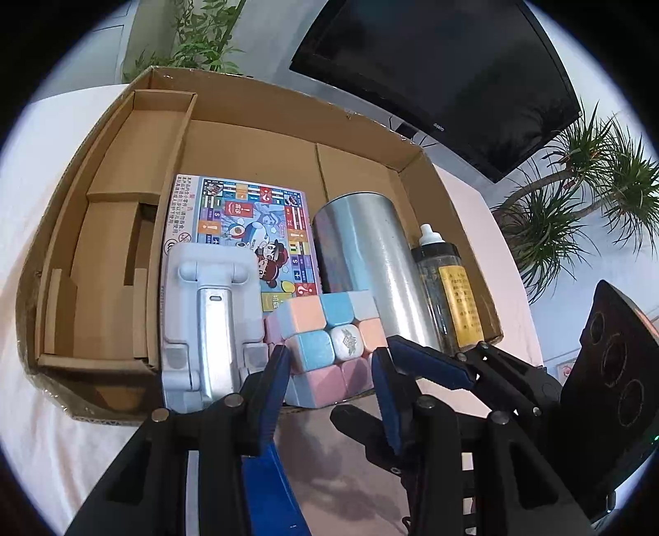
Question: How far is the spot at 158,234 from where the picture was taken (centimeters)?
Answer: 13.3 centimeters from the camera.

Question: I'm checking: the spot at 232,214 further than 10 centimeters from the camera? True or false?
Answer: true

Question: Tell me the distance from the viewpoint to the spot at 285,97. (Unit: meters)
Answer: That's 0.259 meters.

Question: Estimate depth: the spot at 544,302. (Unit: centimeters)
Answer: Estimated at 116.3 centimeters.

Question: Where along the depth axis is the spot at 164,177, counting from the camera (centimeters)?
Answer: About 15.6 centimeters from the camera.

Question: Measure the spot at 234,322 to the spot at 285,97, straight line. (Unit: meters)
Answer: Close to 0.282 meters.

